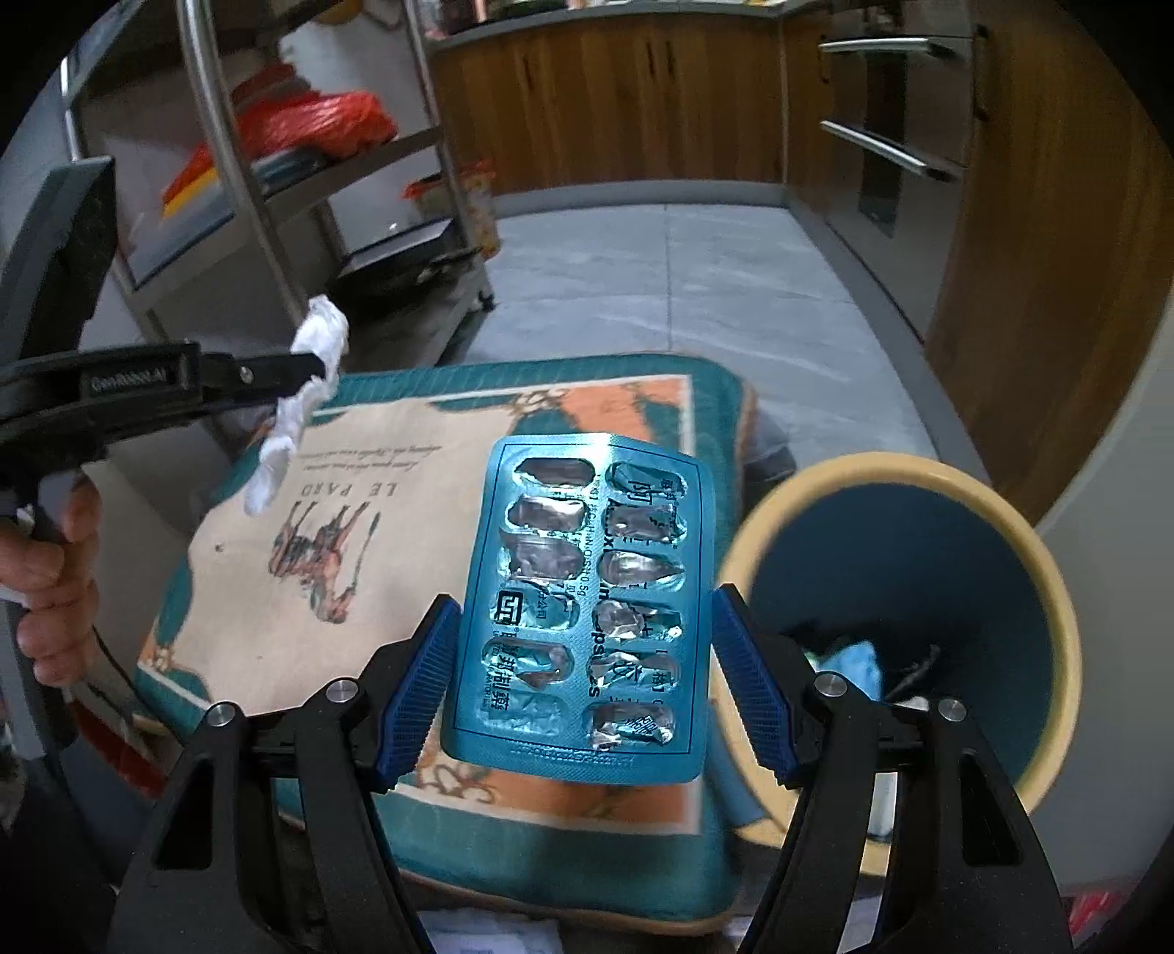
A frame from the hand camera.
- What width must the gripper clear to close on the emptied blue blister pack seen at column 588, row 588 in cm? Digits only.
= 6.3
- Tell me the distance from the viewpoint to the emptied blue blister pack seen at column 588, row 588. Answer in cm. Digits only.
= 11.3
